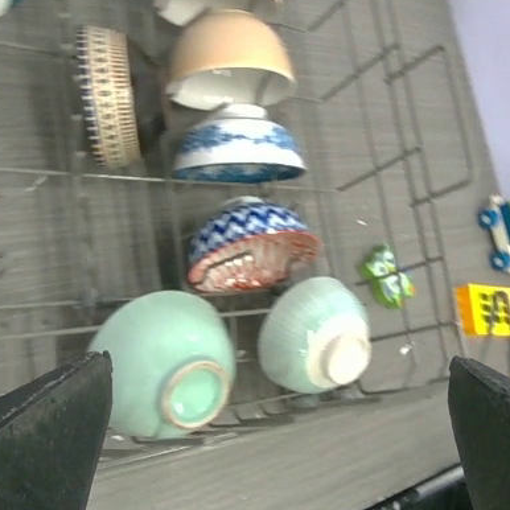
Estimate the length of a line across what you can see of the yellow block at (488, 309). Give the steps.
Physical span ≈ 6.9 cm
Endpoints: (488, 284), (488, 336)
Apparent span = 336 - 284 = 52 px
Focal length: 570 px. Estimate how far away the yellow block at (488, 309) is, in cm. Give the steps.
Depth = focal length × physical span / apparent span = 570 × 6.9 / 52 = 75.6 cm
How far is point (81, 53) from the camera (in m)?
0.407
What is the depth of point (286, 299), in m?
0.494
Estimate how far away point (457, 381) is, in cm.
13.9
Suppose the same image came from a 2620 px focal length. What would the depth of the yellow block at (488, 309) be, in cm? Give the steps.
Depth = focal length × physical span / apparent span = 2620 × 6.9 / 52 = 347.7 cm
